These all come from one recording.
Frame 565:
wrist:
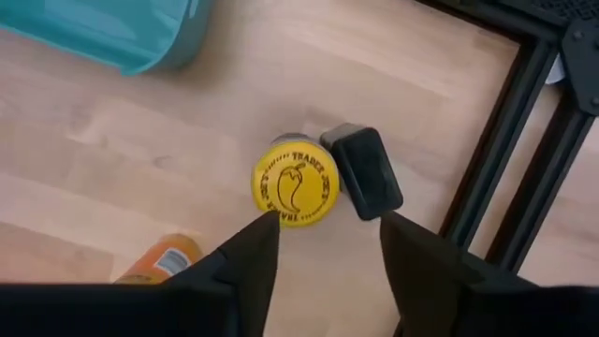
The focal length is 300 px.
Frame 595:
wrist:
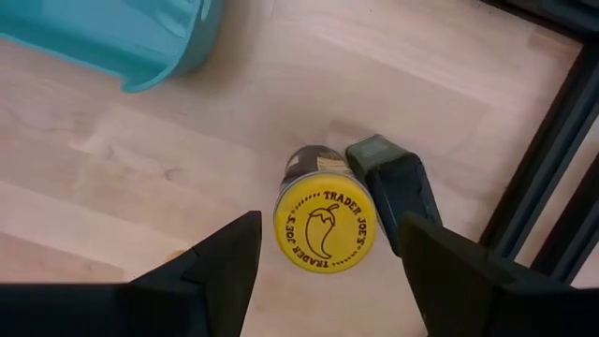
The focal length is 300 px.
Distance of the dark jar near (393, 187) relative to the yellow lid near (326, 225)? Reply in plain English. The vector from the yellow lid near (326, 225) to the dark jar near (393, 187) has a length of 49 millimeters.
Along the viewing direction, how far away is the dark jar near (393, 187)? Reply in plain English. The camera is separated from the dark jar near (393, 187) by 164 millimeters.
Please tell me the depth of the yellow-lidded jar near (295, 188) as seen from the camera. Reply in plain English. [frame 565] Judging by eye, the yellow-lidded jar near (295, 188) is 162 millimeters from the camera.
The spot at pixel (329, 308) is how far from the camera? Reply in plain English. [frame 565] The spot at pixel (329, 308) has a depth from the camera of 297 millimeters.
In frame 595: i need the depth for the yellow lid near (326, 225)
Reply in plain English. The yellow lid near (326, 225) sits 138 millimeters from the camera.
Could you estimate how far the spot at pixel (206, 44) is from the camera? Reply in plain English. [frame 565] The estimated depth of the spot at pixel (206, 44) from the camera is 250 millimeters.
